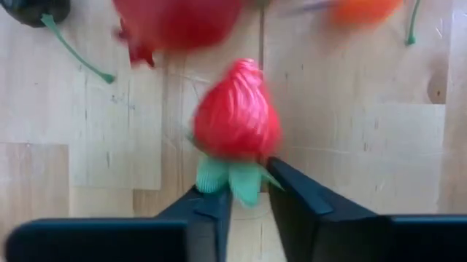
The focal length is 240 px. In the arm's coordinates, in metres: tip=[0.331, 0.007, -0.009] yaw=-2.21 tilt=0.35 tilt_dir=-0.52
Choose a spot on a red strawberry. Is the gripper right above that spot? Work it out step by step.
Red strawberry: at (237, 132)
Spot straight below the gripper: (254, 170)
Gap right in the image ~ -0.007 m
Gap up in the image ~ 0.018 m
Image right, in the arm's axes = (cos(yaw), sin(yaw)) = (cos(-2.21), sin(-2.21)) = (-0.597, -0.803)
Image up, in the arm's axes = (-sin(yaw), cos(yaw)) = (0.803, -0.597)
Move = gap right * image right + gap up * image up = -0.007 * (-0.597, -0.803) + 0.018 * (0.803, -0.597) = (0.019, -0.005) m
Goal = tip + move = (0.331, 0.007) + (0.019, -0.005) = (0.350, 0.002) m
Distance to move = sqrt(0.019**2 + (-0.005)**2) = 0.01965 m
Lined up (within 0.02 m)? 0.01965 < 0.02, so yes
